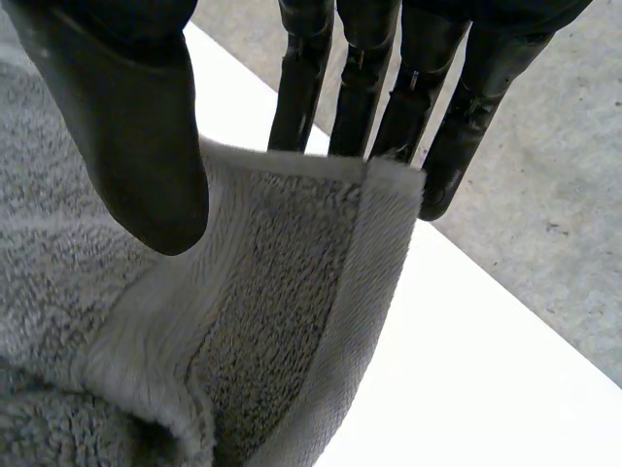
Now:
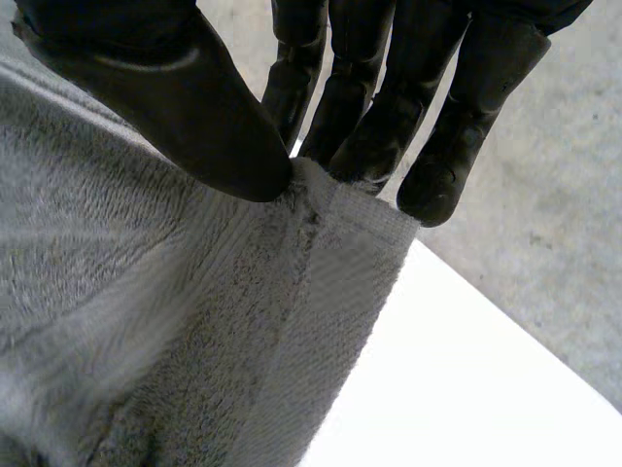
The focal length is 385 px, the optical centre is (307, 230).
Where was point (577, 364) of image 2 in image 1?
[589, 349]
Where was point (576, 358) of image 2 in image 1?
[588, 344]
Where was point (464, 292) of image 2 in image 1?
[478, 278]
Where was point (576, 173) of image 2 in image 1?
[596, 161]
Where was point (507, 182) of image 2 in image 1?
[525, 169]
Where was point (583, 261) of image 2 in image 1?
[599, 248]
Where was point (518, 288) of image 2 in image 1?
[532, 275]
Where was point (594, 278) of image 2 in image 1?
[609, 266]
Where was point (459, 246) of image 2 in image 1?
[474, 233]
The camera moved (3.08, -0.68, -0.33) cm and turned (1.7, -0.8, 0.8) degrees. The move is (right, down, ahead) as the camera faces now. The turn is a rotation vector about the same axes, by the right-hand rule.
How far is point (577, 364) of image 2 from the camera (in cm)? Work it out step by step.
Same point in image 1: (589, 349)
Lens distortion: small
With the camera's turn undone = (589, 349) rotated by (-1.7, 0.8, -0.8) degrees = (602, 359)
Shift in x = 602 - 577 = 25 px
Pixels from centre = 602 - 307 = 295 px
Depth = (focal length * move right - pixels from centre * move ahead) / shift = (385 * 3.08 - 295 * (-0.33)) / 25 = (1185.8 - (-97.35)) / 25 = 1283.15 / 25 = 51.3 cm
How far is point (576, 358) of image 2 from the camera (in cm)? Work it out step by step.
Same point in image 1: (588, 344)
Lens distortion: small
With the camera's turn undone = (588, 344) rotated by (-1.7, 0.8, -0.8) degrees = (601, 354)
Shift in x = 601 - 576 = 25 px
Pixels from centre = 601 - 307 = 294 px
Depth = (focal length * move right - pixels from centre * move ahead) / shift = (385 * 3.08 - 294 * (-0.33)) / 25 = (1185.8 - (-97.02)) / 25 = 1282.82 / 25 = 51.3 cm
